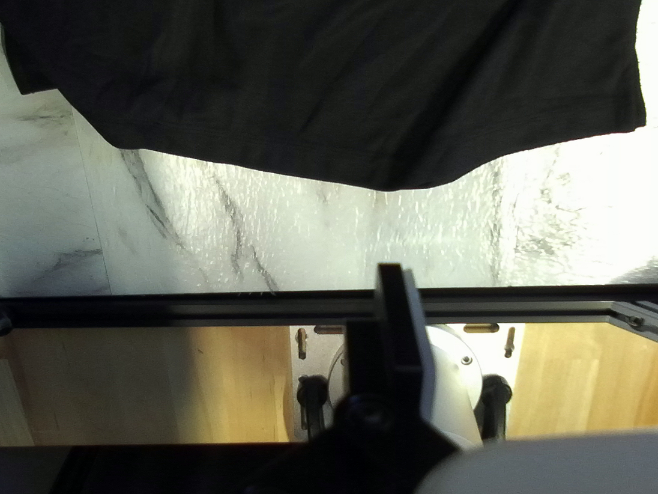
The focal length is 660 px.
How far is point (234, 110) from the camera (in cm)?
42.8
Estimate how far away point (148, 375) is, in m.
0.557
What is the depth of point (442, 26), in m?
0.404
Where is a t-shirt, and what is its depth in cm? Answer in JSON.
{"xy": [360, 69], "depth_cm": 41.6}
